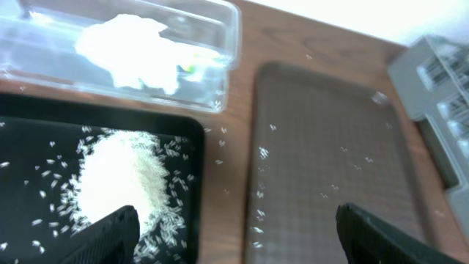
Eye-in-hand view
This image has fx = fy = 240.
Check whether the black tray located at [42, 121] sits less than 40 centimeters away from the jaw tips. Yes
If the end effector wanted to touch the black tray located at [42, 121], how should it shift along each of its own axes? Left by 24.4 centimeters, then down by 4.6 centimeters, then forward by 20.1 centimeters
